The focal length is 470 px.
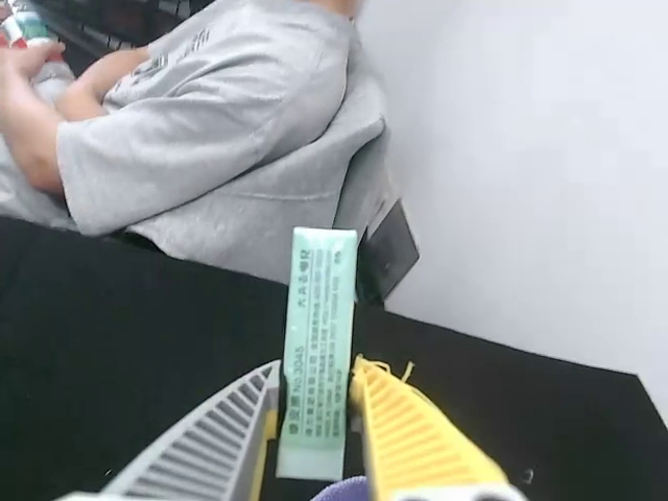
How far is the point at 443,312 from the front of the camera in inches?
40.15

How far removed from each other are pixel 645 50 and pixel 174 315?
0.762 metres

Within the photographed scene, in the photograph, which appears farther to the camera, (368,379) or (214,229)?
(214,229)

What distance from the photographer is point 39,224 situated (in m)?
0.431

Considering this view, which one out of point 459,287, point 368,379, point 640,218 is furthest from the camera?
point 459,287

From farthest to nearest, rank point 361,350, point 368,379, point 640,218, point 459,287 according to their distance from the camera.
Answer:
point 459,287 > point 640,218 > point 361,350 > point 368,379

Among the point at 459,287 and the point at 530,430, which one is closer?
the point at 530,430

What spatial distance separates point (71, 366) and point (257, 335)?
0.511 ft

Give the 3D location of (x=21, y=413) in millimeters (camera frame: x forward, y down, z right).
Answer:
(324, 115, -206)

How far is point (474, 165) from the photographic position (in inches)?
39.57

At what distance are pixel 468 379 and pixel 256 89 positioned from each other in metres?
0.399

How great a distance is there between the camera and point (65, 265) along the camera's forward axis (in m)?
0.414

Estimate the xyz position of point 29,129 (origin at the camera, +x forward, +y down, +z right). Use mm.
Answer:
(503, -122, -310)

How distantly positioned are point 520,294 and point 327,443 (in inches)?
31.57

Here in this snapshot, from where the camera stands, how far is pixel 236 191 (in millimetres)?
516

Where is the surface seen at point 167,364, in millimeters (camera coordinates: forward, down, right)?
(392, 98, -128)

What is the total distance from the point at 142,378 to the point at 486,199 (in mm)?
781

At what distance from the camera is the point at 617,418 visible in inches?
23.48

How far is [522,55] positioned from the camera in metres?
0.919

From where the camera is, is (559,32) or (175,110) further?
(559,32)

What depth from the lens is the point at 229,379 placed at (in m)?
0.405

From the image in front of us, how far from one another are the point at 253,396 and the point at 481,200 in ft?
3.045

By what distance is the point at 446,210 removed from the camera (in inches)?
41.87
